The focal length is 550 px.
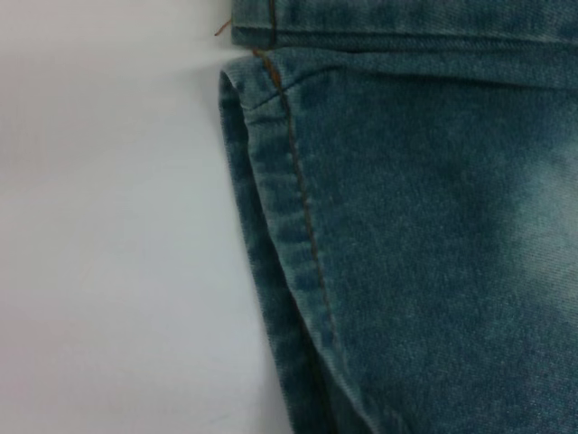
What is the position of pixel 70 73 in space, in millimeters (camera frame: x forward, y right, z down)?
(209, -80, -55)

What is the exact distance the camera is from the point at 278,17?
19.5 centimetres

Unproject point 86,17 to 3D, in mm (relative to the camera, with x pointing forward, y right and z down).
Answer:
(210, -74, -76)

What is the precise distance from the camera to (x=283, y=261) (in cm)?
20.3

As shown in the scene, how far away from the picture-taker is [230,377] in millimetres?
203

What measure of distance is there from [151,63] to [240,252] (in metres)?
0.079

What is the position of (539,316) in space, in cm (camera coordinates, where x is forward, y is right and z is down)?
(19.9, 9.2, 3.5)

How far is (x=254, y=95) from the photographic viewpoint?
0.644ft

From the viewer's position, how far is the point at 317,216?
0.203 m

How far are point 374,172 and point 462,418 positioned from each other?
3.68 inches

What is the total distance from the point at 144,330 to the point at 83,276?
0.030m

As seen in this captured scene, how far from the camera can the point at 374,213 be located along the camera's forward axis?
20.2cm

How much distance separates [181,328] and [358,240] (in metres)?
0.073

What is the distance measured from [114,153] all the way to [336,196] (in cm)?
8.5

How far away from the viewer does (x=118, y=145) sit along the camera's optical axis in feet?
0.681

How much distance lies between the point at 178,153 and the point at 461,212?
107 mm

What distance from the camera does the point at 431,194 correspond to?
0.202 meters

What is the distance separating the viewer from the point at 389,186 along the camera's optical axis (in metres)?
0.202
